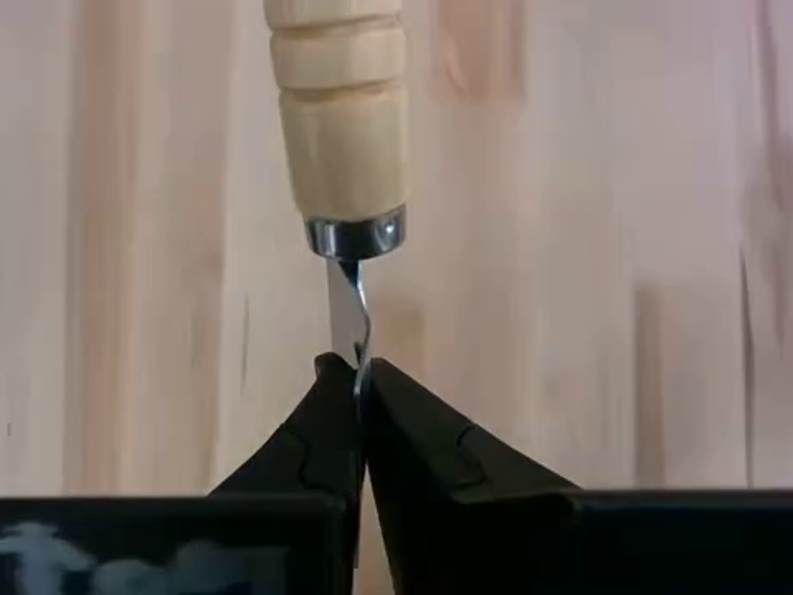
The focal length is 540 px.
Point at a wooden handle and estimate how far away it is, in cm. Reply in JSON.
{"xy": [339, 42], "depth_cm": 7.4}
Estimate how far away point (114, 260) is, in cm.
24.5
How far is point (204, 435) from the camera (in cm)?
23.6
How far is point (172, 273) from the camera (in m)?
0.242
